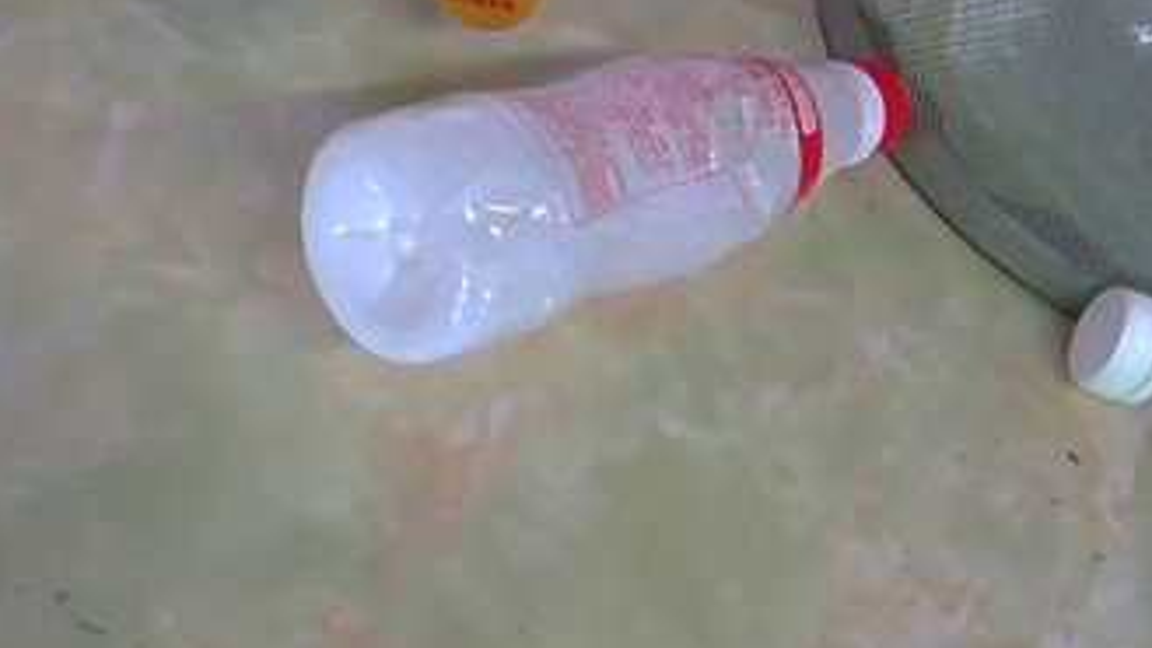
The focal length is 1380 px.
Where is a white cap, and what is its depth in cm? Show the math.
Pixel: (1129, 338)
Endpoints: (1101, 397), (1150, 300)
Span in pixels = √((1150 - 1101)² + (397 - 300)²) = 109 px
Real span ≈ 3.2 cm
Depth = focal length × real span / span in pixels = 1380 × 3.2 / 109 = 40.5 cm
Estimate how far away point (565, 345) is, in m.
0.344
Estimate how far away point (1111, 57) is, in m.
0.379
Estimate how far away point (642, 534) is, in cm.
32.5
